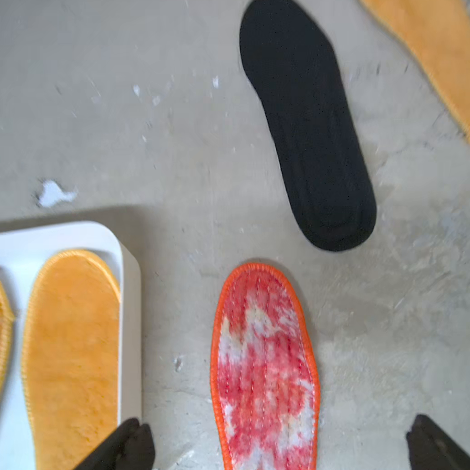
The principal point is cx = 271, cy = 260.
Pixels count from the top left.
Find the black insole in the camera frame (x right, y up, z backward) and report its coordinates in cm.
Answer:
1.1, 17.0, -26.9
